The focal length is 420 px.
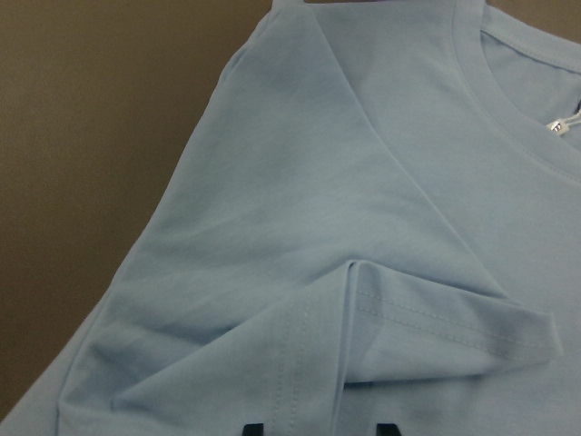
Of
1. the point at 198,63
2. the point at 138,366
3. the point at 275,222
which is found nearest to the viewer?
the point at 138,366

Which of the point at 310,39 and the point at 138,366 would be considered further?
the point at 310,39

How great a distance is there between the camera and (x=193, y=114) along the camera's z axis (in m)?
0.230

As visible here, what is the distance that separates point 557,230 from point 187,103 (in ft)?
0.648

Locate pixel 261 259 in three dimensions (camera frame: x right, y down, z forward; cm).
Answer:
(-1.3, 1.7, 18.9)

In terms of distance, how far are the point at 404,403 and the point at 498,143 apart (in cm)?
13.7

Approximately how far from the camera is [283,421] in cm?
15.8

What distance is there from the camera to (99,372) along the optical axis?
166 millimetres

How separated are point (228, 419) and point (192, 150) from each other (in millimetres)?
123

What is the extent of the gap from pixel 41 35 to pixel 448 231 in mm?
263

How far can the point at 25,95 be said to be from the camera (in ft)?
0.779

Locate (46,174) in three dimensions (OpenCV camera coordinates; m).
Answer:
(-0.124, -0.023, 0.214)

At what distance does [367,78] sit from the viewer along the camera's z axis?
236mm

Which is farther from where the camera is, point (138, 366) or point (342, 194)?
point (342, 194)

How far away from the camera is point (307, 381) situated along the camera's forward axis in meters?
0.163

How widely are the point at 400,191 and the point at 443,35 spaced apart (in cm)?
11.0

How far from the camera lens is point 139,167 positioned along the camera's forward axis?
21.6cm

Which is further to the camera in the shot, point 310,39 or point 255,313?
point 310,39

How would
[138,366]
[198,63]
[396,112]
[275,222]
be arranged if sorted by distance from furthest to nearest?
[198,63] → [396,112] → [275,222] → [138,366]

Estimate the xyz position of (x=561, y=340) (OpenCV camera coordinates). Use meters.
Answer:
(0.111, 0.049, 0.172)

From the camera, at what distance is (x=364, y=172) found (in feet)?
0.686

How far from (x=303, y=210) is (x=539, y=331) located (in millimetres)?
112

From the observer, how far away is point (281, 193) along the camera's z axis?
20.4 centimetres
